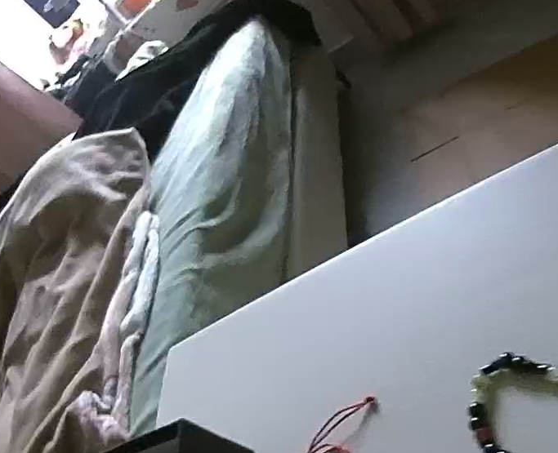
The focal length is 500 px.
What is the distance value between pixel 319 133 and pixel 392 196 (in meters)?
0.213

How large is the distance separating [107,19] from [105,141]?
64.06 inches

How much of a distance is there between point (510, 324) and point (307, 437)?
12.9 centimetres

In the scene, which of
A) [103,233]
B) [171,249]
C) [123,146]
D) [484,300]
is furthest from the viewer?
[123,146]

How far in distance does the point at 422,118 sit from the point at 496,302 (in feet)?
3.435

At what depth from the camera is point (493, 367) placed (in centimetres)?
20.6

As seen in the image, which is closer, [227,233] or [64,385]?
[64,385]

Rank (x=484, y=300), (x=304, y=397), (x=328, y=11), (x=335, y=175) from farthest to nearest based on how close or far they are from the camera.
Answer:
(x=328, y=11), (x=335, y=175), (x=304, y=397), (x=484, y=300)

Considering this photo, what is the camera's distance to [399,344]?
0.260 metres

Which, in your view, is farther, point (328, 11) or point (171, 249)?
point (328, 11)

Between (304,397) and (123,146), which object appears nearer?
(304,397)

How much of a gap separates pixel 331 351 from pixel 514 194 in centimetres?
14.2

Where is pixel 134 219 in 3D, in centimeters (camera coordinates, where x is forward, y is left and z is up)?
(67.2, 19.7, 1.7)

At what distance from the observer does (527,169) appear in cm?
26.9

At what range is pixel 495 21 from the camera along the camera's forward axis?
1.278 meters

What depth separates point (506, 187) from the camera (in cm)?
27.3

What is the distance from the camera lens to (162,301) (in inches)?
21.10

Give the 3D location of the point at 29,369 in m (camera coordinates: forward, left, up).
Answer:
(0.520, 0.297, -0.143)

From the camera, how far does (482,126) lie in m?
1.032

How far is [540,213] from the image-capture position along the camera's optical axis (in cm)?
24.4

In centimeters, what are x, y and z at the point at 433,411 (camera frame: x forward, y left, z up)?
(21.9, -7.3, -8.7)

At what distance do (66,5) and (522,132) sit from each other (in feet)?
6.276

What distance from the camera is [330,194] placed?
97.0 cm
